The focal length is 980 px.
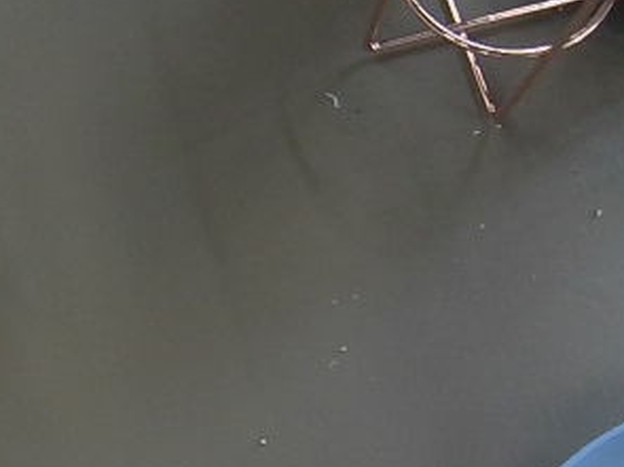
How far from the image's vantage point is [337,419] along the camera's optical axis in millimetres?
382

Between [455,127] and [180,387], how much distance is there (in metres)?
0.159

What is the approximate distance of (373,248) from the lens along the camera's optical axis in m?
0.406

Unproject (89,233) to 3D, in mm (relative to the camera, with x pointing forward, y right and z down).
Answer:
(390, -89, -1)

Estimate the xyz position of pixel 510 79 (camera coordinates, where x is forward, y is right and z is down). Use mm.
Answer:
(439, 82, -64)

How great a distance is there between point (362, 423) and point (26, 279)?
14.4 centimetres

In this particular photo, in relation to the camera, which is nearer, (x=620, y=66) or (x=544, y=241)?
(x=544, y=241)

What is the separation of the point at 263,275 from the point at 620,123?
16.5 centimetres

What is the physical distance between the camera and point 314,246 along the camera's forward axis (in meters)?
0.403

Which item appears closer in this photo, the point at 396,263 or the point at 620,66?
the point at 396,263

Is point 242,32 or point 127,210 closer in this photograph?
point 127,210

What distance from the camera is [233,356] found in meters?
0.384

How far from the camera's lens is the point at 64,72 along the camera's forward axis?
1.347 feet

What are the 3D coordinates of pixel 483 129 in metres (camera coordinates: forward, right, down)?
(0.430, 0.070, -0.042)

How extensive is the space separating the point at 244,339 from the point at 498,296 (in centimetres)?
10.4

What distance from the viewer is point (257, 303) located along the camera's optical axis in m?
0.392

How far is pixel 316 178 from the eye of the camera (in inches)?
16.23

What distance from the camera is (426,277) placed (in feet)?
1.331

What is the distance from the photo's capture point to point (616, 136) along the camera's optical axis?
438 mm

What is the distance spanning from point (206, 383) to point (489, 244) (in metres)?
0.129

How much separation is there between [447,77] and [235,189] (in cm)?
10.3
